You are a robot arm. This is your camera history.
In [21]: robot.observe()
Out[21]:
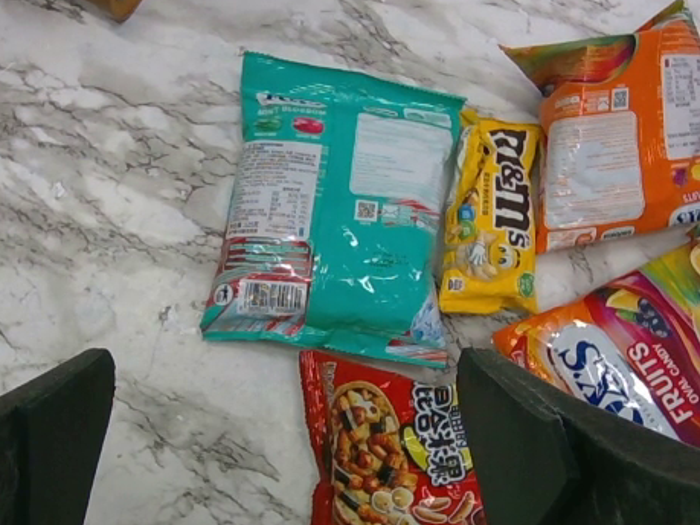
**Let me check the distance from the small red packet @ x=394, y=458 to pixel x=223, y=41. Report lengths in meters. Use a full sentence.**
The distance of the small red packet @ x=394, y=458 from pixel x=223, y=41 is about 0.278 m.

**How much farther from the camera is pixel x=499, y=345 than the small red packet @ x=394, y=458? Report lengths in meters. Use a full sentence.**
The difference in camera distance, pixel x=499, y=345 minus the small red packet @ x=394, y=458, is 0.061 m.

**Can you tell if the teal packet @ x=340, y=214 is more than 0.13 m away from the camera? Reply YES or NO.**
YES

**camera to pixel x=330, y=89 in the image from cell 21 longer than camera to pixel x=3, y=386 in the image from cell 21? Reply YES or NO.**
YES

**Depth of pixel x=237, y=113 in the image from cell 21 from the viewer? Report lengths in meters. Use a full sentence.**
Pixel x=237, y=113 in the image from cell 21 sits 0.375 m from the camera.

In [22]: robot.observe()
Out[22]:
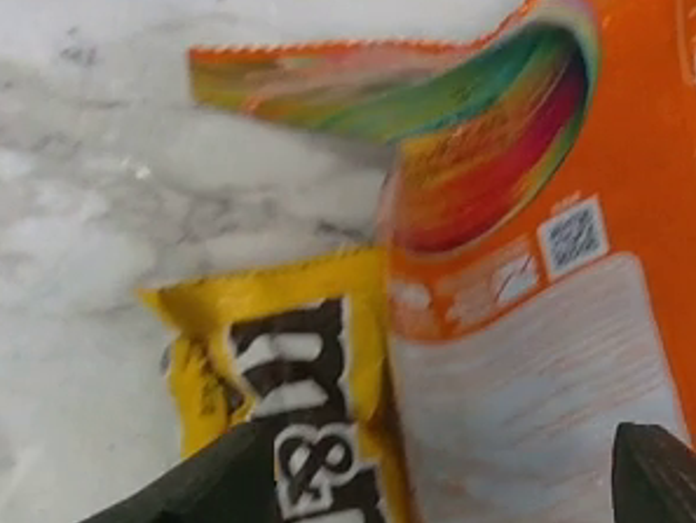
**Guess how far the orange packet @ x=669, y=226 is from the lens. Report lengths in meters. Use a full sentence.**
The distance from the camera to the orange packet @ x=669, y=226 is 0.162 m.

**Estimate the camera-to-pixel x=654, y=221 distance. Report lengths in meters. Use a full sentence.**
Pixel x=654, y=221 appears at a camera distance of 0.161 m.

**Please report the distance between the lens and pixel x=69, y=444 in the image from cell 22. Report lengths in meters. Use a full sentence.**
The distance between the lens and pixel x=69, y=444 in the image from cell 22 is 0.215 m.

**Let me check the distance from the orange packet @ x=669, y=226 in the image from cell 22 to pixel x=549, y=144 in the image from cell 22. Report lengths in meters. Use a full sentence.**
The straight-line distance between the orange packet @ x=669, y=226 in the image from cell 22 and pixel x=549, y=144 in the image from cell 22 is 0.032 m.

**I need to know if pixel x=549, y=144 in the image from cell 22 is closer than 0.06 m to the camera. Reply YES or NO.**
NO

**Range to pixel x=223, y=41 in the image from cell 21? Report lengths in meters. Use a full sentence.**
In camera coordinates, pixel x=223, y=41 in the image from cell 21 has a depth of 0.389 m.

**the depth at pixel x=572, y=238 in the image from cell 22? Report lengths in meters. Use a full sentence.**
Measured from the camera, pixel x=572, y=238 in the image from cell 22 is 0.157 m away.

